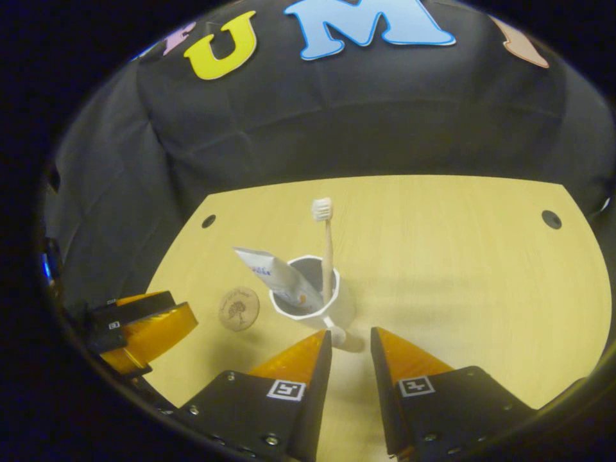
Question: whats closer to the camera the surface at (482, 160) or the surface at (441, 103)
Answer: surface at (441, 103)

Question: Ranking the surface at (212, 121) and the coaster at (239, 308) by distance from the camera, which comes out farther?
Answer: surface at (212, 121)

Question: Estimate the distance that separates the coaster at (239, 308) and the surface at (181, 351). Measure in inches. Just the number.
Answer: 6.4

Question: how much deeper in the frame is the surface at (366, 189) than the surface at (181, 351)
Measure in inches. Just the number.
Answer: 6.3

Question: Give me the range from the camera to the surface at (423, 253). Measure in inches. Just the number.
Answer: 10.3

